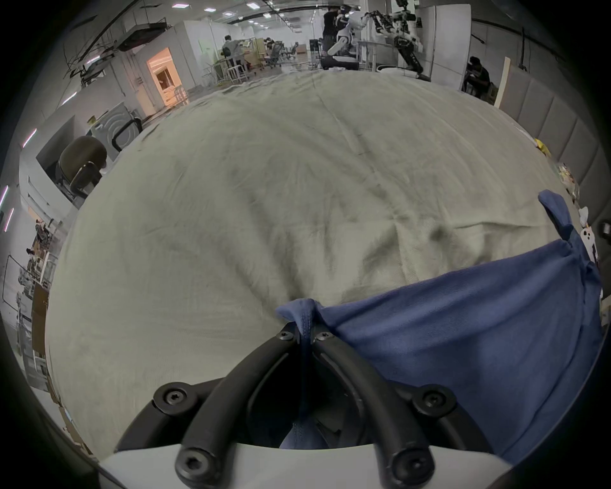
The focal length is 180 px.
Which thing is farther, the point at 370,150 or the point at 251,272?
the point at 370,150

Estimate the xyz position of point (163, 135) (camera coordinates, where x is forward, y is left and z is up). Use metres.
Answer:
(0.309, 0.362, 0.280)

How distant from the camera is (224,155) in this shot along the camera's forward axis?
18.0 cm

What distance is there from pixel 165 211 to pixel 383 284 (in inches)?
8.21

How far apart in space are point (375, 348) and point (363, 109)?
0.296 meters

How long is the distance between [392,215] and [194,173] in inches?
8.10

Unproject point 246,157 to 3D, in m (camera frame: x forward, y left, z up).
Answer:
(0.169, 0.062, 0.093)

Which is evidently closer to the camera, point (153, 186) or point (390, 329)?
point (390, 329)

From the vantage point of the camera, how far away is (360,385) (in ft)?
0.180

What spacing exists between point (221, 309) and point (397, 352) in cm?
11.1

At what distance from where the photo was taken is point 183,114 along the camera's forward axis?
1.277 ft

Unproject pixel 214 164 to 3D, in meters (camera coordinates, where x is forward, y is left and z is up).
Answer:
(0.174, 0.102, 0.091)

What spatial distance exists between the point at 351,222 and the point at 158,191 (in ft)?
0.752

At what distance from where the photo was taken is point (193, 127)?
268mm

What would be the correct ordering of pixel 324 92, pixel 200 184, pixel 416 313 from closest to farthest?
pixel 416 313 → pixel 200 184 → pixel 324 92

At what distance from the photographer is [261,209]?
13.2 centimetres

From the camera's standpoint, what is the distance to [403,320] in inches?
3.55

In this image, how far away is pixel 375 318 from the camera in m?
0.094

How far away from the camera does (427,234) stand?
0.108m

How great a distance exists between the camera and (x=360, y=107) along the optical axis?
0.218 meters

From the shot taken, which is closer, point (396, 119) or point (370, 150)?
point (370, 150)

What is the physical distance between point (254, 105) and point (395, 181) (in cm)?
30.5

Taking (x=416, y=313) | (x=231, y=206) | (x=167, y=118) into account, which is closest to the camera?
(x=416, y=313)
